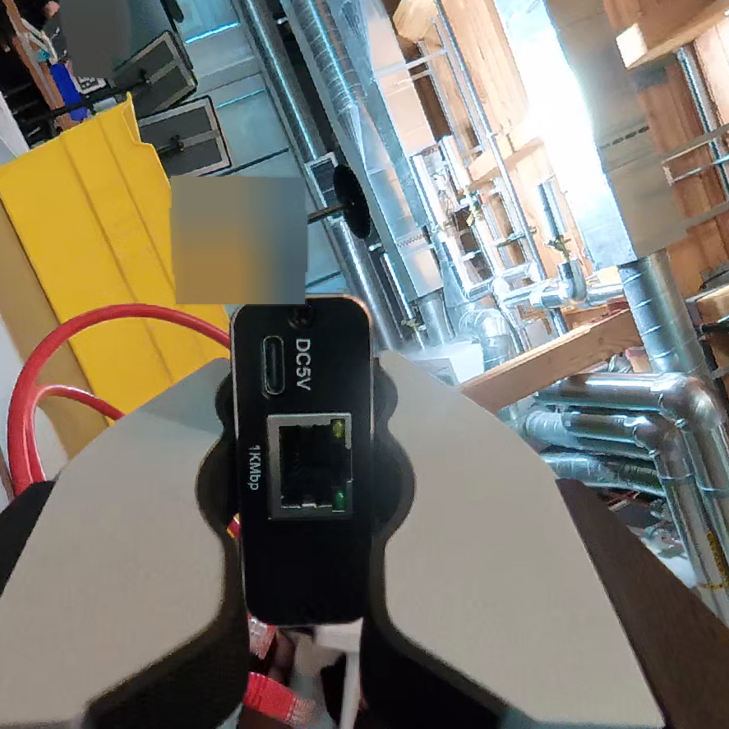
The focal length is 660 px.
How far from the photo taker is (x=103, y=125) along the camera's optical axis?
1.384 ft

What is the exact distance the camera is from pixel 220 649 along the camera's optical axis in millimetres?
68

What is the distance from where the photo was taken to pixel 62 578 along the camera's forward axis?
74mm

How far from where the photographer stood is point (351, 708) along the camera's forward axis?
9.79 inches

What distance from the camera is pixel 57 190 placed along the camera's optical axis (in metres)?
0.420

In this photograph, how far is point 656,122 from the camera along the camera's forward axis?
11.475ft

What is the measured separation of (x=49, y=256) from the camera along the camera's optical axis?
421 mm

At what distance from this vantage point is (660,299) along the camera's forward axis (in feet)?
9.737

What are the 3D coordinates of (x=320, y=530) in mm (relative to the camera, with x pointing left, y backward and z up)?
(7, -104, -27)

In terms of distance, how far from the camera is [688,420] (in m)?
2.725
